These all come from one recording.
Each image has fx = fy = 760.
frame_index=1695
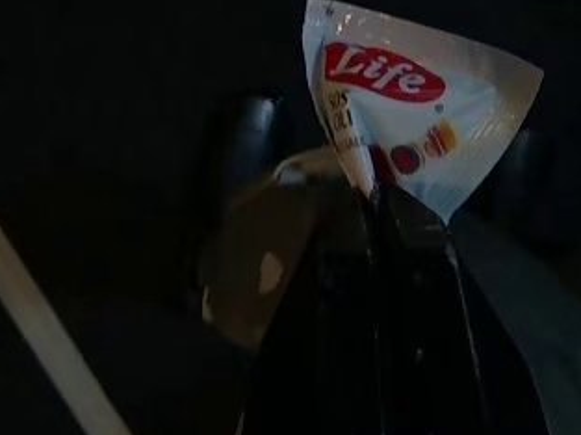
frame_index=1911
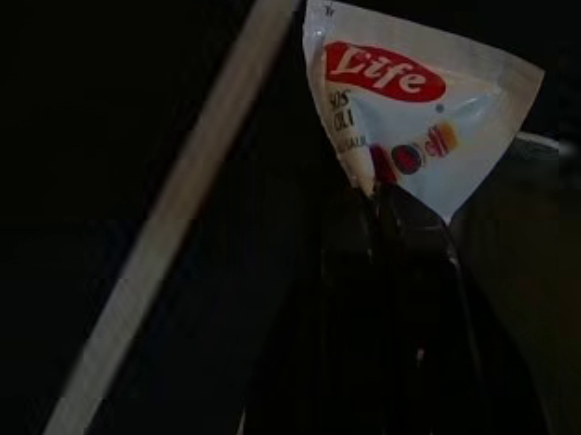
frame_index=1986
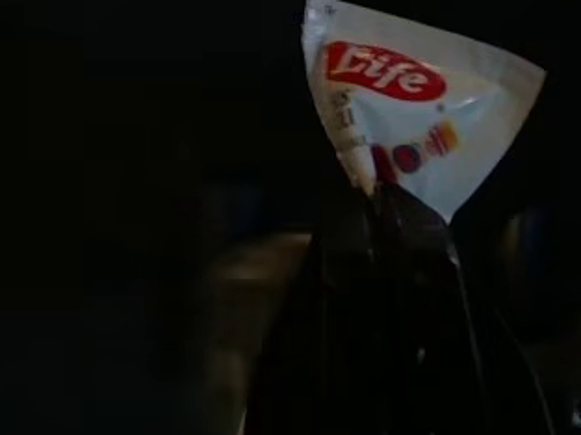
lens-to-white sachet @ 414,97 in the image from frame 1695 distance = 0.122 meters
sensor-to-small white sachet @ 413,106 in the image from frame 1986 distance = 0.119 meters
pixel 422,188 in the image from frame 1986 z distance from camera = 0.114 meters
